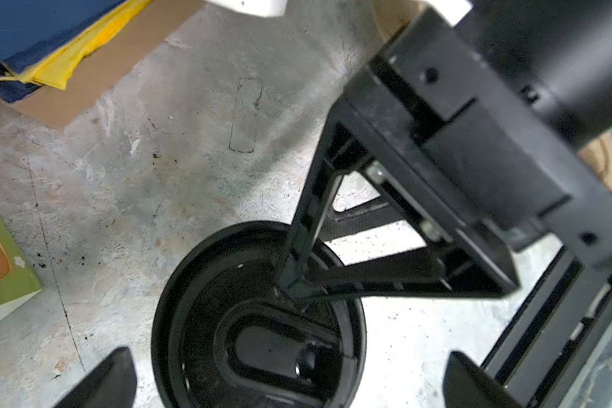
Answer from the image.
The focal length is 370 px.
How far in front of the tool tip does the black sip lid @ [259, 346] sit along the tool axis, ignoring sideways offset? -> The black sip lid @ [259, 346]: 0.033 metres.
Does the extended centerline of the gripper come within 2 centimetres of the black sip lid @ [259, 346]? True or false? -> False.
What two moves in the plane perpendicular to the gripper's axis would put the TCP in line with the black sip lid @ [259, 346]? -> Move the gripper 0.009 metres left and 0.034 metres down.
